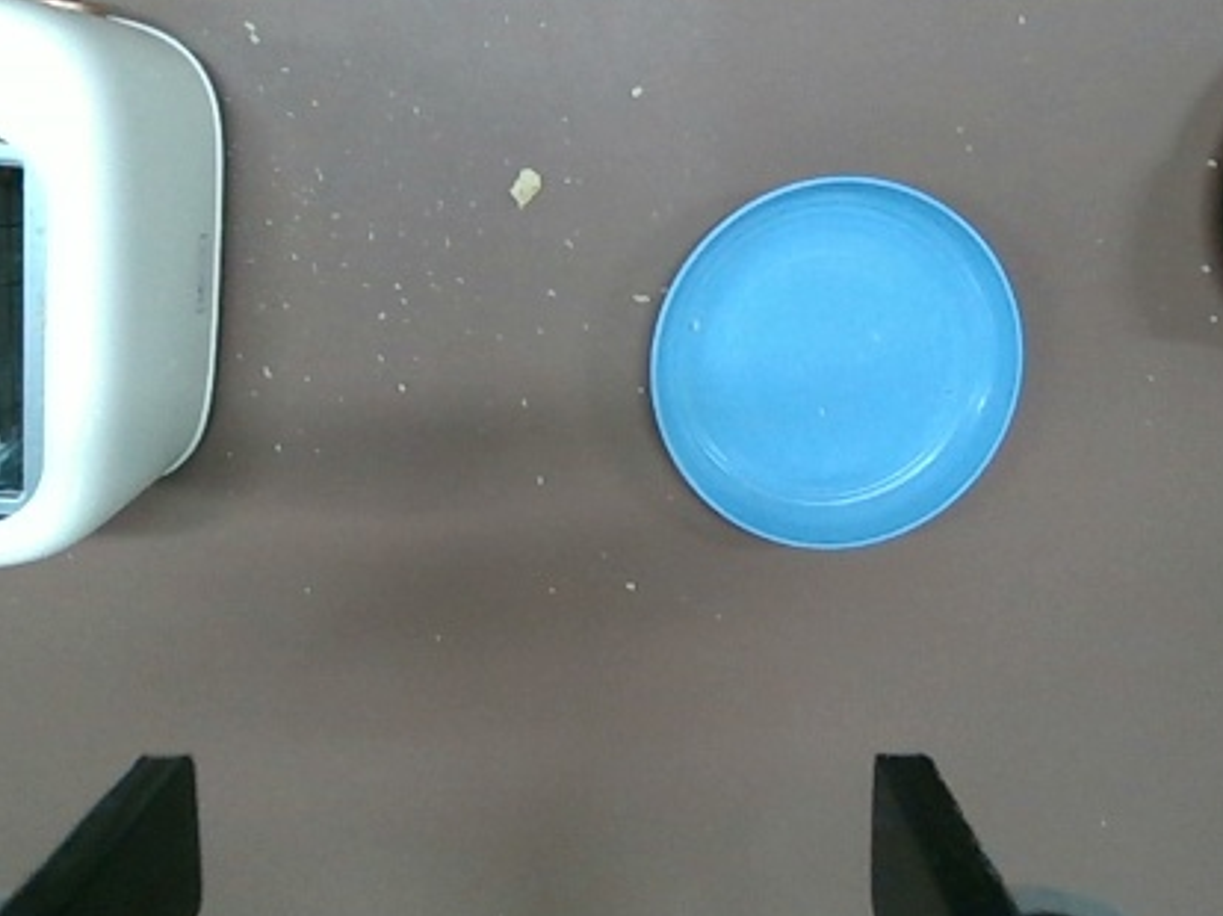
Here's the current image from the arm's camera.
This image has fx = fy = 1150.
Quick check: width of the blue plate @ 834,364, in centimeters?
That'd be about 19.8 cm.
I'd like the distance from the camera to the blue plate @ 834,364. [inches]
Its depth is about 24.3 in.
